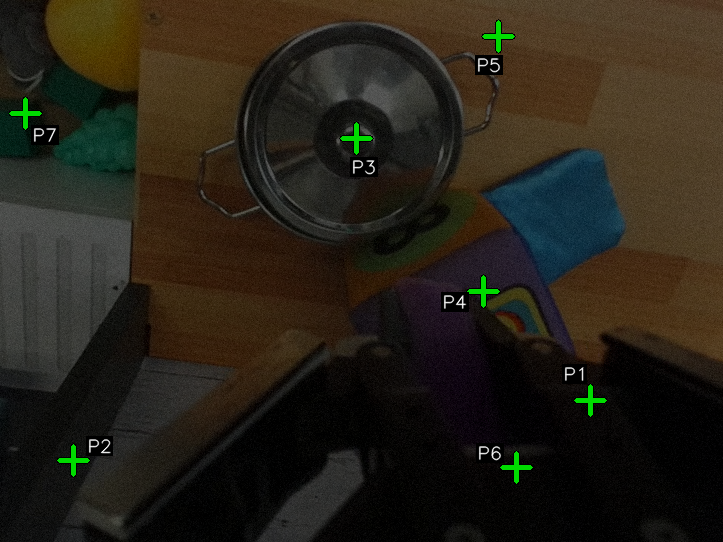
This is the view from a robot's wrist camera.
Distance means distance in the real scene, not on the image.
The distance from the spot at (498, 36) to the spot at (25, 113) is 29.1 cm.
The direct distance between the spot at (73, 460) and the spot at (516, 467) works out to 19.7 cm.
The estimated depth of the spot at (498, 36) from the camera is 27.5 cm.
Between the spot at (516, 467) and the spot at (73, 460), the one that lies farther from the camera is the spot at (73, 460).
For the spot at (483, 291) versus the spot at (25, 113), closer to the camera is the spot at (483, 291).
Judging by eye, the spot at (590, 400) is 9.8 cm from the camera.
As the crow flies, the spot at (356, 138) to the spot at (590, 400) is 18.1 cm.
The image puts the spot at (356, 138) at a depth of 25.3 cm.
